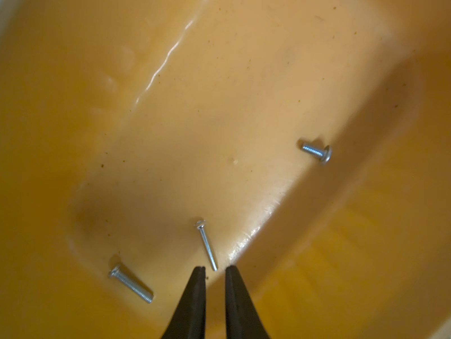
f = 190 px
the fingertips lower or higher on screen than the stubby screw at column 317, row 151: lower
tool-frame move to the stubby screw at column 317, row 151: right 0.061 metres, up 0.043 metres and forward 0.046 metres
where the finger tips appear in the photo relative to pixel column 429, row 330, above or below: above
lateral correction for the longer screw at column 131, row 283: left 0.058 metres
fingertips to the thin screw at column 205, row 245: 0.031 metres
